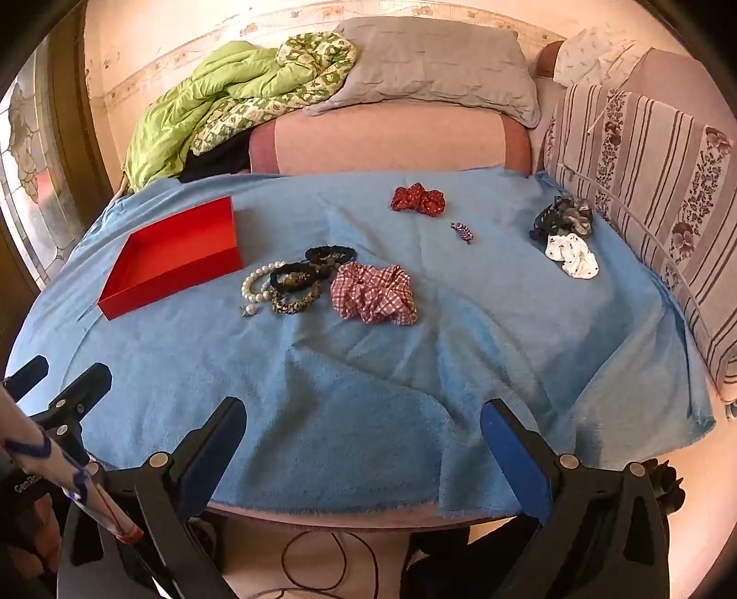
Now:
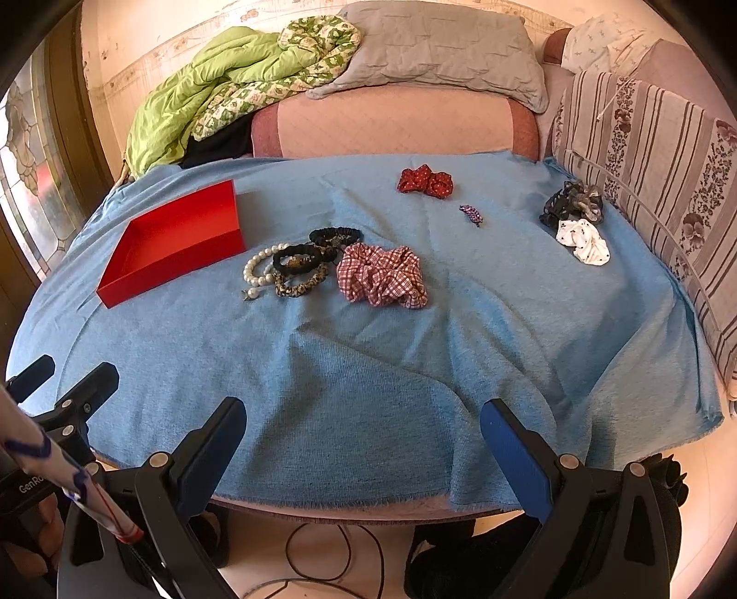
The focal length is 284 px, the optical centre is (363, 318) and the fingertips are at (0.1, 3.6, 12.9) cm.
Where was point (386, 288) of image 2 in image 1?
[377, 306]
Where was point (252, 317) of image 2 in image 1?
[250, 332]
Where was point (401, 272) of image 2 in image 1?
[392, 290]
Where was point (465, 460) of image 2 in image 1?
[453, 469]
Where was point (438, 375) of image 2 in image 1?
[427, 388]
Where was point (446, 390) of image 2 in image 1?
[433, 402]
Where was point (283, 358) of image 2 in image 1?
[280, 372]
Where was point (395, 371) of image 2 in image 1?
[385, 385]
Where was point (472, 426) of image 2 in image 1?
[459, 436]
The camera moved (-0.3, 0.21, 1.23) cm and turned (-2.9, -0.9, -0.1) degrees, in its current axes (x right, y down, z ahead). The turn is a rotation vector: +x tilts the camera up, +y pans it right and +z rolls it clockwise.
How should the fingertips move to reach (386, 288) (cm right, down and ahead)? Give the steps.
In image 1: (377, 306)
Lens distortion: small
Corrected for the turn = (377, 306) rotated by (2.9, 0.9, 0.1) degrees = (382, 292)
Shift in x = 382 - 386 = -4 px, too small to triangulate
Depth ~ 24.7 cm
Right of the camera = (x - centre x) * depth / focal length = (386 - 363) * 24.7 / 284 = 2.0 cm
Down from the camera = (y - centre y) * depth / focal length = (288 - 318) * 24.7 / 284 = -2.6 cm
Offset = (right, down, depth) - fingertips = (2.0, -2.6, 24.7) - (0.1, 3.6, 12.9) = (1.9, -6.2, 11.8) cm
Would closing now pinch that exact spot? no
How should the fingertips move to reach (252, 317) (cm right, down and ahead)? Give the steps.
In image 1: (250, 332)
Lens distortion: small
Corrected for the turn = (250, 332) rotated by (2.9, 0.9, 0.1) degrees = (255, 317)
Shift in x = 255 - 252 = 3 px, too small to triangulate
Depth ~ 25.9 cm
Right of the camera ~ -10.7 cm
Down from the camera ~ -0.1 cm
Offset = (right, down, depth) - fingertips = (-10.7, -0.1, 25.9) - (0.1, 3.6, 12.9) = (-10.8, -3.7, 13.0) cm
Would closing now pinch that exact spot? no
